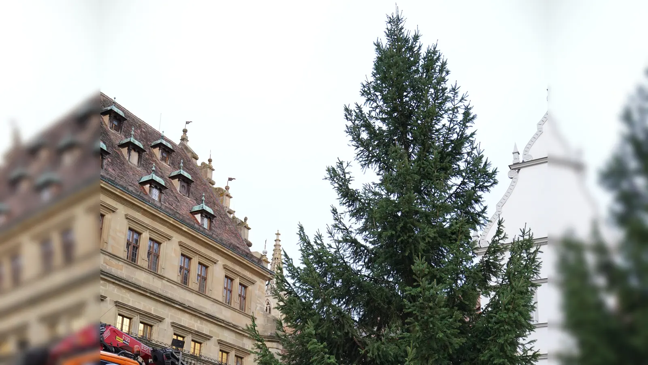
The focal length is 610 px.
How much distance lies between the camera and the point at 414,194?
37.2 ft

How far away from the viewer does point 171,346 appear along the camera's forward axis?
26.0 m

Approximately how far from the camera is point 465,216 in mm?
12719

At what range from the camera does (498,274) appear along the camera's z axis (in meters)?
12.3

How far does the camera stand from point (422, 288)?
10.2 m

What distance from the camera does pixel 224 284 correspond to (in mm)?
30625

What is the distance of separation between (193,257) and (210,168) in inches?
322

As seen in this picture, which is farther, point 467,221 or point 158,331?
point 158,331

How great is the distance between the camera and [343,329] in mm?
11625

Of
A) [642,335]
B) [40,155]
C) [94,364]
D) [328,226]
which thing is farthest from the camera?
[328,226]

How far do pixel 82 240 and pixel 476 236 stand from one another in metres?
12.8

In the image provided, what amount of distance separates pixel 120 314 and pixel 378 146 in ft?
51.5

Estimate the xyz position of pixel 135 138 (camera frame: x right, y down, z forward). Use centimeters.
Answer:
(-923, -217, 3000)

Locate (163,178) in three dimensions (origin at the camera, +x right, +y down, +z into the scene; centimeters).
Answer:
(-778, -19, 2967)

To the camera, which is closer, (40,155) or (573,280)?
(573,280)

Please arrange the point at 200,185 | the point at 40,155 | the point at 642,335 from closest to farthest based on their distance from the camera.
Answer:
the point at 642,335 → the point at 40,155 → the point at 200,185

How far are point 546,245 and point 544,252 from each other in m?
0.86

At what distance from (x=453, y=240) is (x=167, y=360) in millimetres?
10932

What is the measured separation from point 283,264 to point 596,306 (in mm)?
11071

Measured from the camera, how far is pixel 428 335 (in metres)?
10.1

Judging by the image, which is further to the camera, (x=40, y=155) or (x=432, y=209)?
(x=432, y=209)

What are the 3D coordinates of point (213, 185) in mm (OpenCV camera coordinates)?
(-6413, 176, 35562)

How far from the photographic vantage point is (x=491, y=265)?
1212 cm
